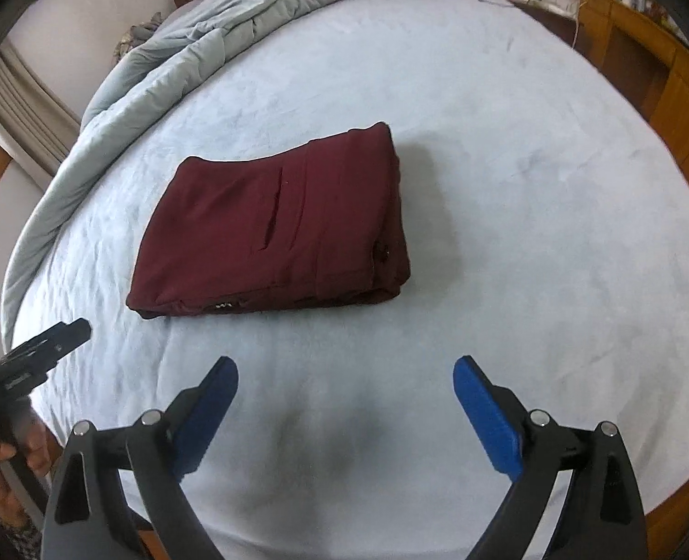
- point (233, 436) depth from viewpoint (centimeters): 20.6
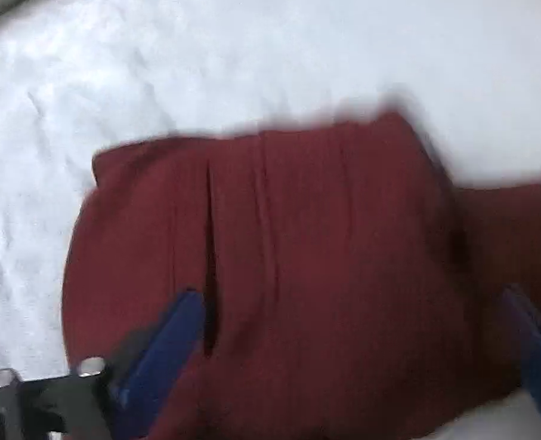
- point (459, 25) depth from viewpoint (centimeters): 40.4
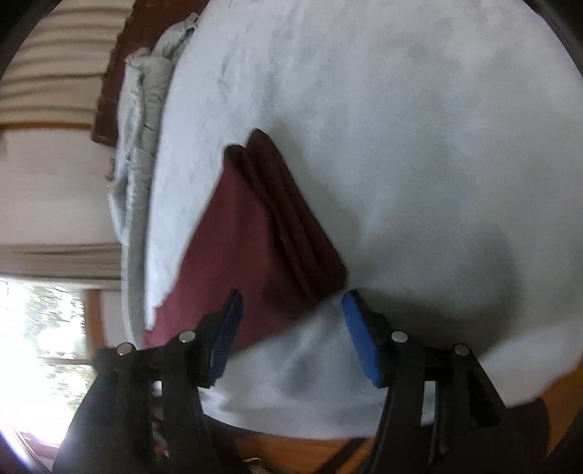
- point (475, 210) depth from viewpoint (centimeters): 6.7
